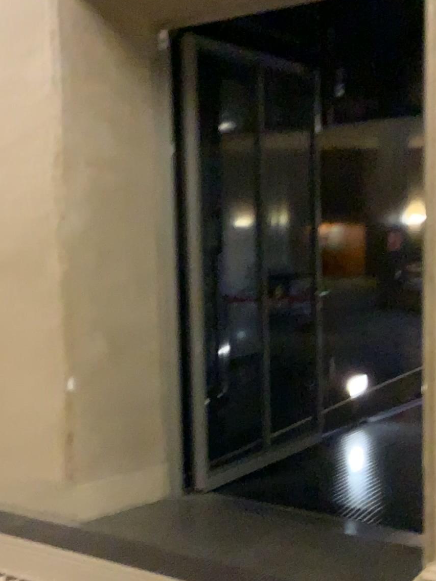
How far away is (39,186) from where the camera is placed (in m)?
4.07

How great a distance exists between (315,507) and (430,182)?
6.99ft

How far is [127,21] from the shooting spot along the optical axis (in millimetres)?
4192

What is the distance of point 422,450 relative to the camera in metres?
2.93

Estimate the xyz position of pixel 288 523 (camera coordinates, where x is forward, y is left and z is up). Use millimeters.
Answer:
(4070, -351, -1159)

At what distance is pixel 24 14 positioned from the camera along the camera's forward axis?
4.06 meters

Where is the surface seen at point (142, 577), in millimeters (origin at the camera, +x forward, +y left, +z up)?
(3406, 314, -1198)

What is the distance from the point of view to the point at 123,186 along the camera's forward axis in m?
4.26

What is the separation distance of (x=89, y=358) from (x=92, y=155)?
1.03 meters

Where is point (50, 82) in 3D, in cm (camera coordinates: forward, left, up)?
(398, 81, 101)

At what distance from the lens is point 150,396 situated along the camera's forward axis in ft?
14.7

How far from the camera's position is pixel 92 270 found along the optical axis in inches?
163

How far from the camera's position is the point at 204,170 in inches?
179

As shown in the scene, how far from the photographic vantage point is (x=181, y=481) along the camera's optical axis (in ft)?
15.1
